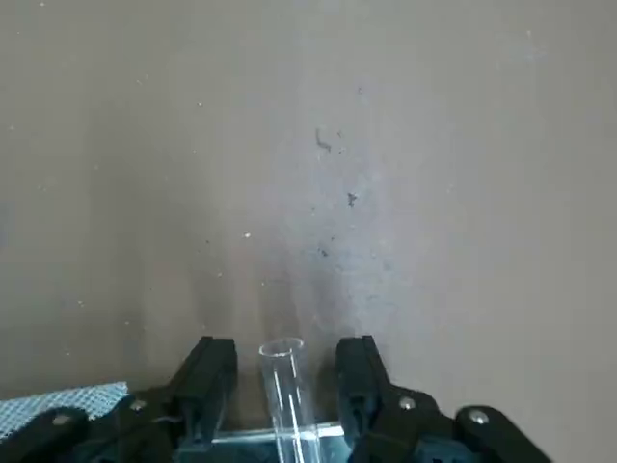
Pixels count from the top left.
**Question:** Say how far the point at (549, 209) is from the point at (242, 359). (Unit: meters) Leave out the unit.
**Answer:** 0.181

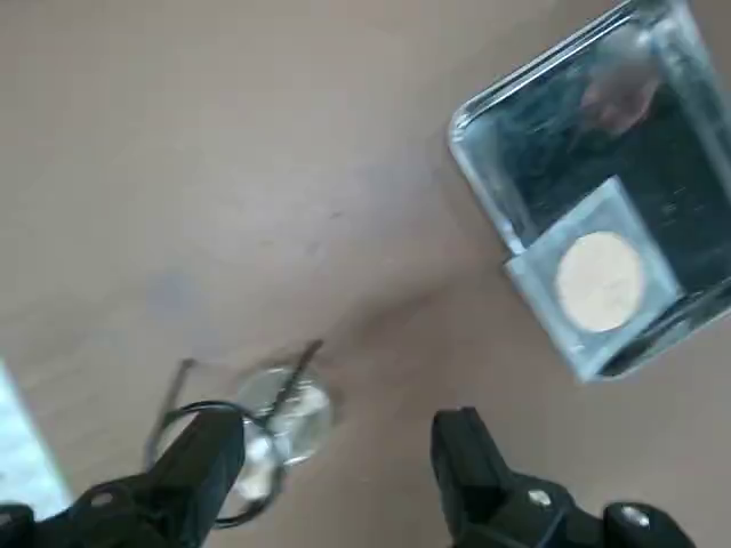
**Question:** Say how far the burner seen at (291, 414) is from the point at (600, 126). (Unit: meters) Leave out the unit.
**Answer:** 0.357

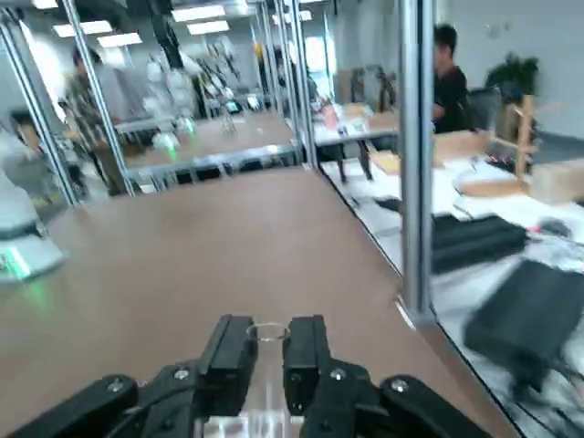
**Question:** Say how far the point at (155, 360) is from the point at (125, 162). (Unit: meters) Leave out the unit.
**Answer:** 2.152

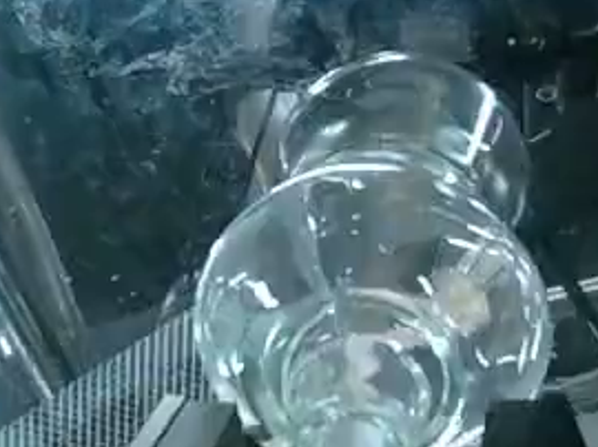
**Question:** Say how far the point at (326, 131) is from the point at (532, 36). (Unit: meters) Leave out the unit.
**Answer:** 0.053

